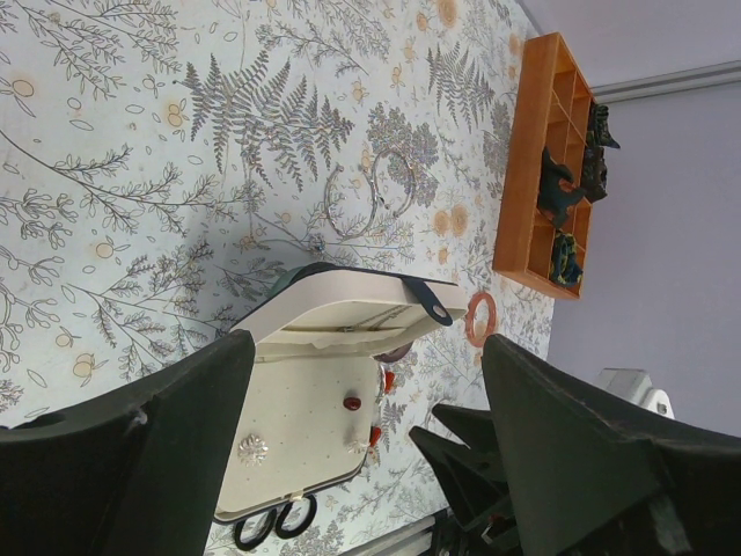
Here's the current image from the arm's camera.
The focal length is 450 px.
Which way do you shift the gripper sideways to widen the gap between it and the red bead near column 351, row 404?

right

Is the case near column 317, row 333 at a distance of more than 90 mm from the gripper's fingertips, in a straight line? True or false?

True

